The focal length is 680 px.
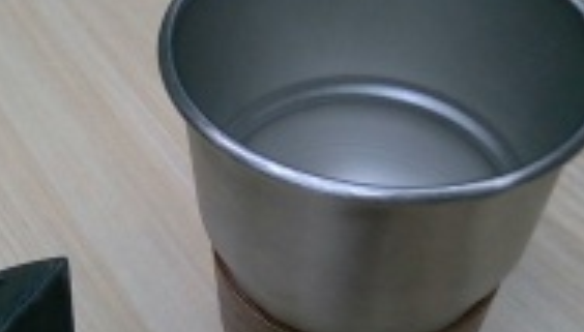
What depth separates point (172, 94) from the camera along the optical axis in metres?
0.11

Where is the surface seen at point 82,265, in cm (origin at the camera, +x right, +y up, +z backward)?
(-5.9, -2.8, -18.8)

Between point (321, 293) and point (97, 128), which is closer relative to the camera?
point (321, 293)

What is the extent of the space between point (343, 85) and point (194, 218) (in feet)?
0.20

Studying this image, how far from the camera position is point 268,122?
168 mm

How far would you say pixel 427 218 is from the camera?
9.9 centimetres

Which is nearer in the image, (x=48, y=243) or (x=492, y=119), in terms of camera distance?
(x=492, y=119)

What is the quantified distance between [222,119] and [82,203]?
0.235 feet

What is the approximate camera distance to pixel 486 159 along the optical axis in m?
0.16

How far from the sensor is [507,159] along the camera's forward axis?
0.16m

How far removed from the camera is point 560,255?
19.2 cm

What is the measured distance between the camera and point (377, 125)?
17.1 cm

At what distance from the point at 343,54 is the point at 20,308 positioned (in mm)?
113

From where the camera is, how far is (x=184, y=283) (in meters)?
0.18

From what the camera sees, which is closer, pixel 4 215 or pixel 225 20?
pixel 225 20

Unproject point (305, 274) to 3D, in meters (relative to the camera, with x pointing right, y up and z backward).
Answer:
(0.002, -0.019, -0.117)

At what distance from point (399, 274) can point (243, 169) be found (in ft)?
0.11

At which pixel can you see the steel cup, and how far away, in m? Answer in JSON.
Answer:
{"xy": [380, 162], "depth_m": 0.167}
